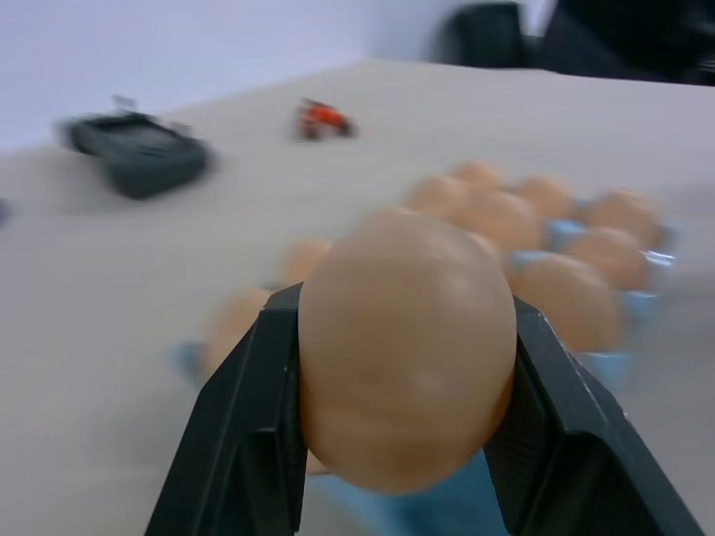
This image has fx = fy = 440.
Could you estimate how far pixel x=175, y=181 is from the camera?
Roughly 0.397 m from the viewpoint.
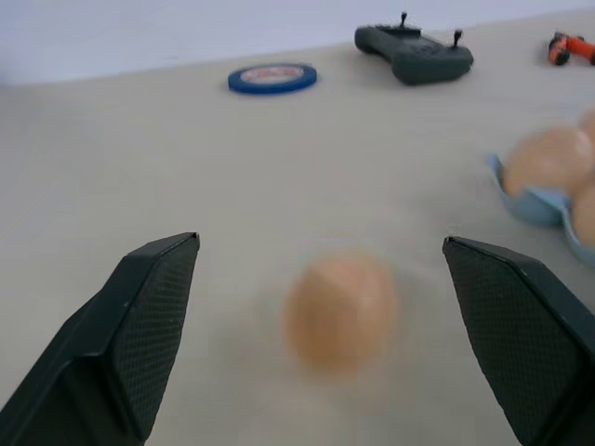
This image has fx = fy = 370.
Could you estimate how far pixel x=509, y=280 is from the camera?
Roughly 0.072 m from the viewpoint.
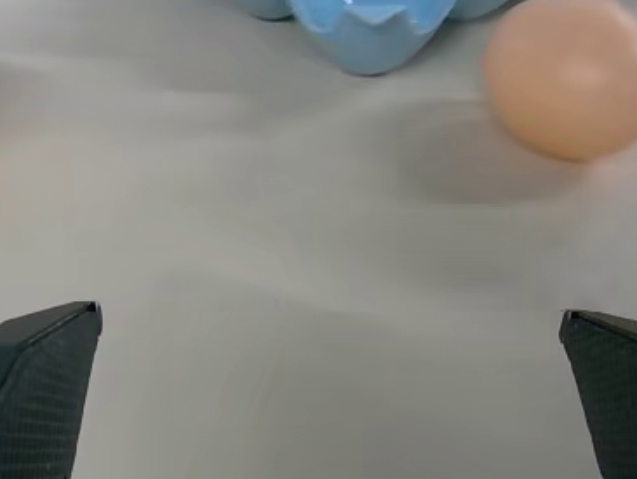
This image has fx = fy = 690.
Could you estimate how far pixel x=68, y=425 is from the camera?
Roughly 0.086 m from the viewpoint.
